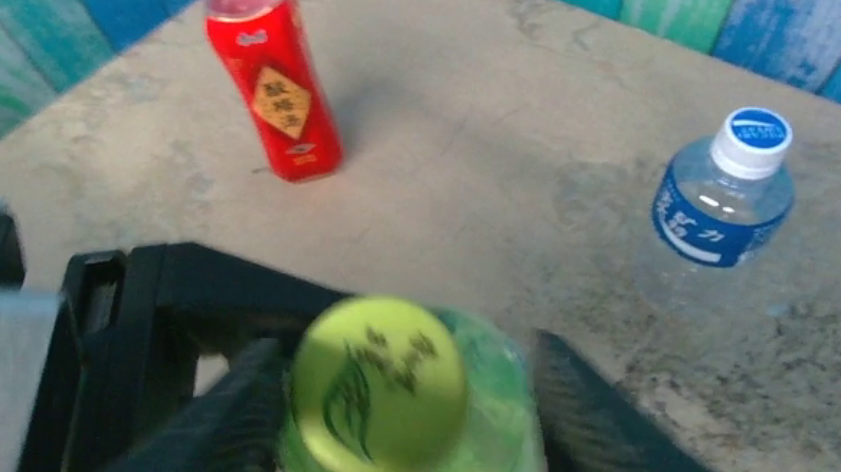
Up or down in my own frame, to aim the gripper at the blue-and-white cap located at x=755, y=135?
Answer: In the gripper frame, the vertical direction toward the blue-and-white cap located at x=755, y=135 is down.
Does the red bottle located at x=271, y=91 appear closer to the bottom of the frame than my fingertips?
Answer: No.
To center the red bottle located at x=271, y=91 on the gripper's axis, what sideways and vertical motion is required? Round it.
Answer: The sideways and vertical offset from the gripper's axis to the red bottle located at x=271, y=91 is 10 centimetres to the left and 6 centimetres down.
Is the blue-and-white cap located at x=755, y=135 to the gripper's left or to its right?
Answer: To grasp the blue-and-white cap located at x=755, y=135, the jaws have to slide right.
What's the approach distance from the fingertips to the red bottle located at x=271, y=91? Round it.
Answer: In the pointing direction, the distance still to close between the jaws and the red bottle located at x=271, y=91 is 31 centimetres.
